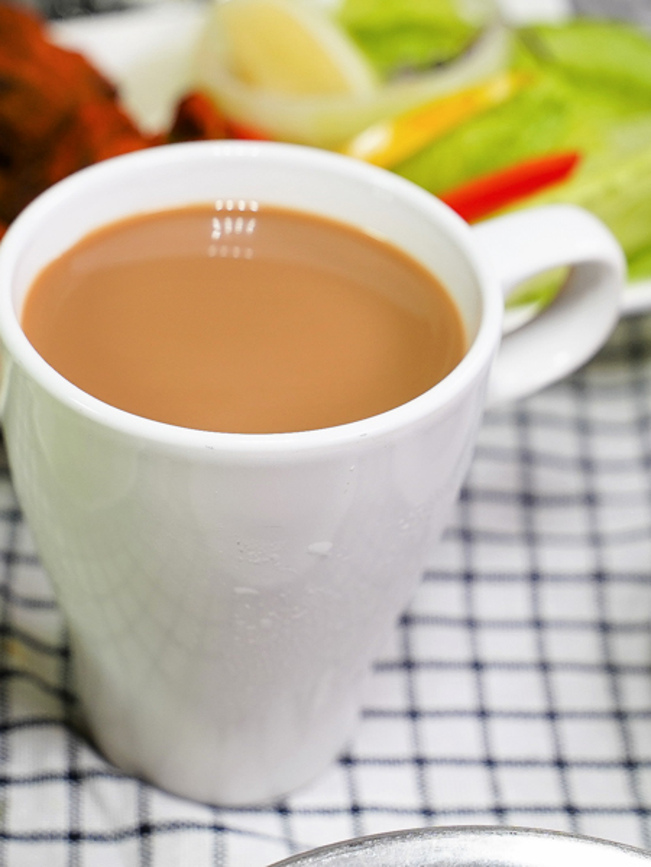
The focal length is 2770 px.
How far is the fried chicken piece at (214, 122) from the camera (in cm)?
61.1
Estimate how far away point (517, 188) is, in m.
0.610
